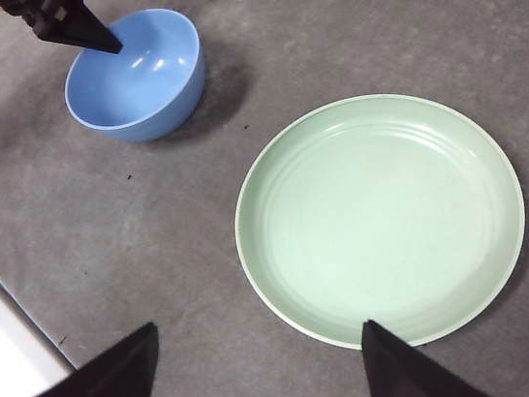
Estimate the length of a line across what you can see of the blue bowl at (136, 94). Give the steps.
Real size ≈ 12.9 cm
Edges: (88, 126), (195, 29)
Size in pixels = √((195 - 88)² + (126 - 29)²) = 144 px
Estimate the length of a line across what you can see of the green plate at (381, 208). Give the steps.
Real size ≈ 19.8 cm
Edges: (235, 230), (523, 211)
Size in pixels = √((523 - 235)² + (230 - 211)²) = 289 px
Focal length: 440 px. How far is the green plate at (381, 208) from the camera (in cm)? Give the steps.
Distance = focal length · real size / size in pixels = 440 · 19.8 / 289 = 30.1 cm
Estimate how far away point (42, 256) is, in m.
0.409
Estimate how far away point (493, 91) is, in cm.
35.3
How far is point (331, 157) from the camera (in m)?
0.360
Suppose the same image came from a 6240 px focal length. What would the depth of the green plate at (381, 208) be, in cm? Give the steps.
Distance = focal length · real size / size in pixels = 6240 · 19.8 / 289 = 427.5 cm
